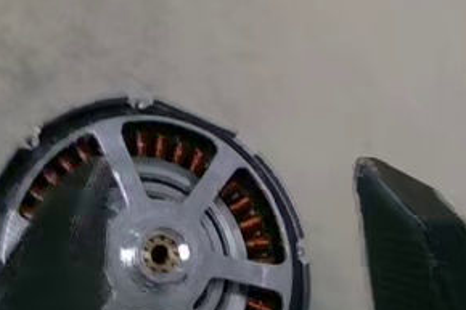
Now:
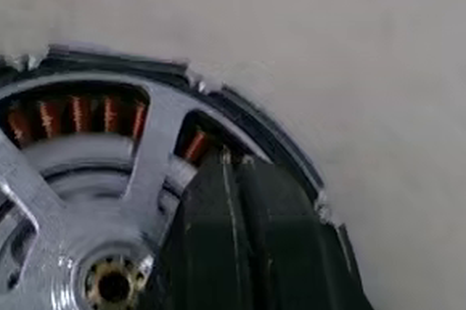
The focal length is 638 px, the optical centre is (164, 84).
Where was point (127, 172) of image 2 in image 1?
[185, 191]
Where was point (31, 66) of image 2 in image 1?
[140, 107]
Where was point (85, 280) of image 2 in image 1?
[145, 244]
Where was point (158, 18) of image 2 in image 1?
[223, 97]
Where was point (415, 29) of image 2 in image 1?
[408, 157]
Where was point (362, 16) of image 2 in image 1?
[371, 136]
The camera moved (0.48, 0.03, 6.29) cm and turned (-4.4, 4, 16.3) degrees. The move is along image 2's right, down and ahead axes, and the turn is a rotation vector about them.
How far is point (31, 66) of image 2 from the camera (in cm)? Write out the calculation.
Match in image 1: (140, 107)
Lens distortion: small
Corrected for the turn = (140, 107) rotated by (4.4, -4, -16.3) degrees = (96, 71)
Parallax in x = 96 − 31 = 65 px
Pixels from centre = 96 − 164 = -68 px
Depth = (focal length × move right − pixels from centre × move ahead) ÷ parallax = (638 × 0.48 − (-68) × 6.29) ÷ 65 = (306.24 − (-427.72)) ÷ 65 = 733.96 ÷ 65 = 11.3 cm
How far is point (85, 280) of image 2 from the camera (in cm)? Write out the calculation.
Match in image 1: (145, 244)
Lens distortion: small
Corrected for the turn = (145, 244) rotated by (4.4, -4, -16.3) degrees = (140, 199)
Parallax in y = 199 − 280 = -81 px
Pixels from centre = 199 − 84 = 115 px
Depth = (focal length × move down − pixels from centre × move ahead) ÷ parallax = (638 × 0.03 − 115 × 6.29) ÷ (-81) = (19.14 − 723.35) ÷ (-81) = -704.21 ÷ (-81) = 8.7 cm
